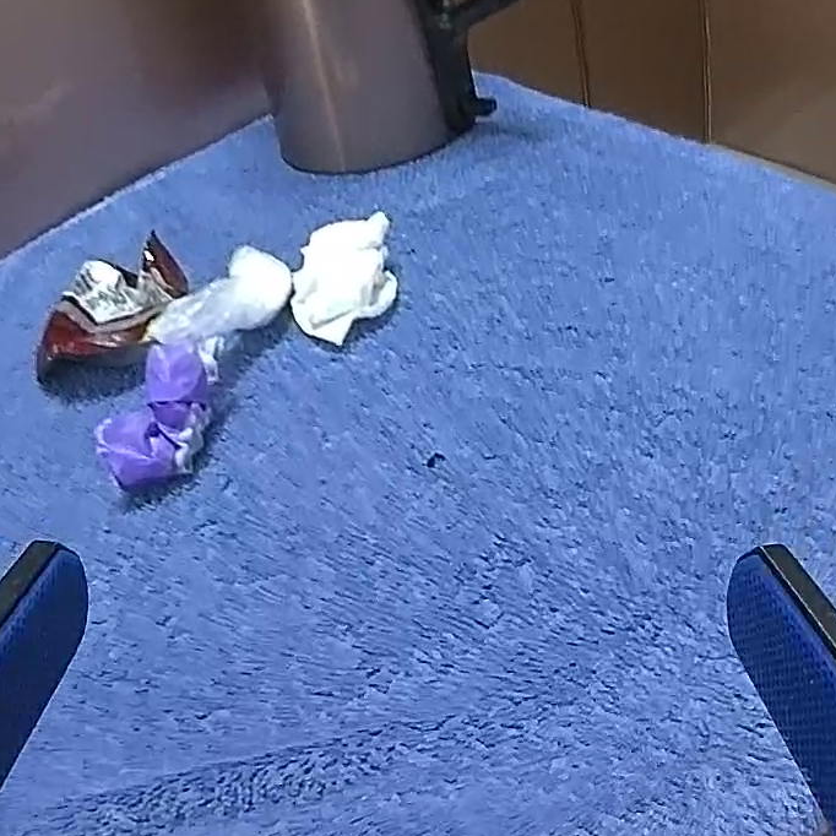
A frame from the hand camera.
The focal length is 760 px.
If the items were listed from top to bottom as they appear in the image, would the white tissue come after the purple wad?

no

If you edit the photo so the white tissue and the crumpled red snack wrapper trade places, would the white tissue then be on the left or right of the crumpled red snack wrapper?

left

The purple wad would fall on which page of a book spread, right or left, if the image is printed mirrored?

right

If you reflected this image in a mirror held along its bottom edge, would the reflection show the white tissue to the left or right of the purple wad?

right

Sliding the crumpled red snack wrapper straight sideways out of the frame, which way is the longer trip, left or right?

right

